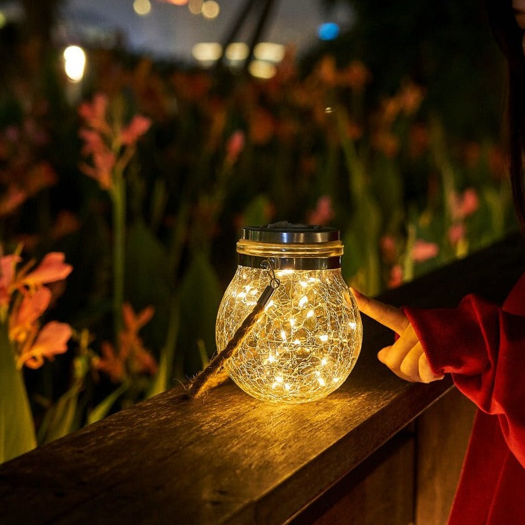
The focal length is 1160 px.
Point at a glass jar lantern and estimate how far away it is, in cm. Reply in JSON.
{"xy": [291, 314], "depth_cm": 86.0}
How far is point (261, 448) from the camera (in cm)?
82.1
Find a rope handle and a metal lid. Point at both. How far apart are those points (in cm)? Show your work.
Rope handle: pixel (235, 341), depth ≈ 85.6 cm
Metal lid: pixel (291, 246), depth ≈ 86.2 cm
Gap across the image ≈ 8.1 cm
Depth gap = 86.2 - 85.6 = 0.6 cm
Total distance = sqrt(gap across the image^2 + depth gap^2) = sqrt(8.1^2 + 0.6^2) = 8.1 cm
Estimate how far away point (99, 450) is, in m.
0.816
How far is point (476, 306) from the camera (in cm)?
90.1
